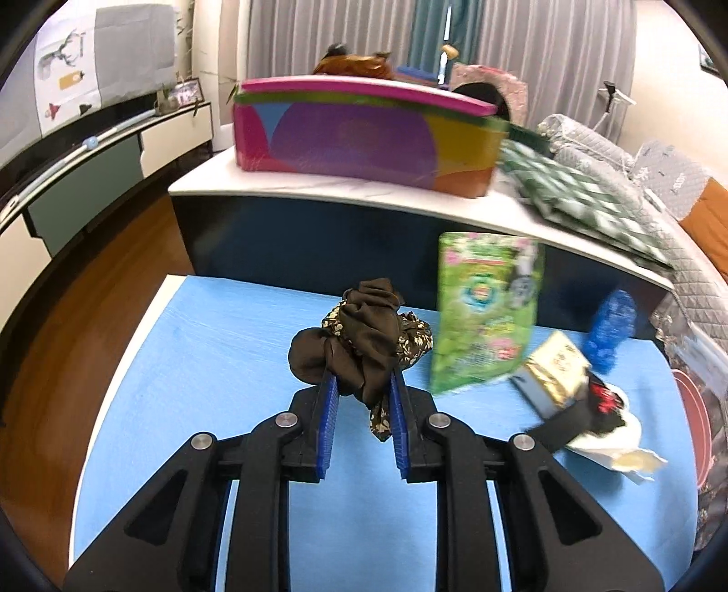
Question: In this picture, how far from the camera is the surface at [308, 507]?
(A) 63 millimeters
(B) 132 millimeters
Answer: B

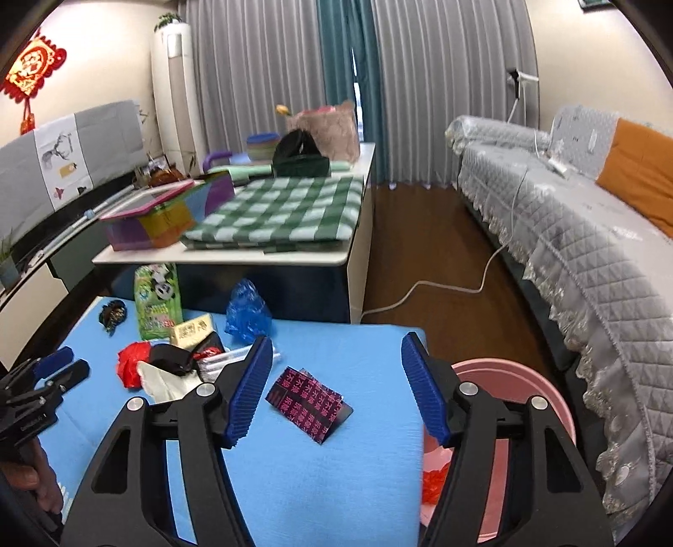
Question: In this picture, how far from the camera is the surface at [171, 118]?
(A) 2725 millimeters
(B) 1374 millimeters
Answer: B

